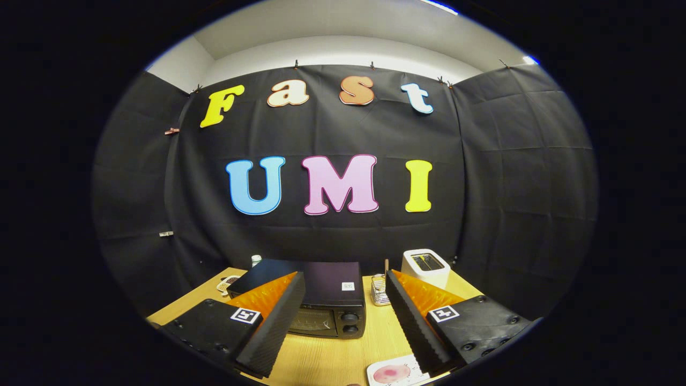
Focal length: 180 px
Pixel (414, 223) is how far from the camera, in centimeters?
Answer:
88.9
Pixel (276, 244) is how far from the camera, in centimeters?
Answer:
80.3
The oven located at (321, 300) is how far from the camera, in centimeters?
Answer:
30.1
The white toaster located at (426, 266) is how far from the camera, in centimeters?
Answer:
48.7
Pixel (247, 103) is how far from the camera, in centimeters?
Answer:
74.8
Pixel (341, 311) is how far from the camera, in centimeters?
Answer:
28.0
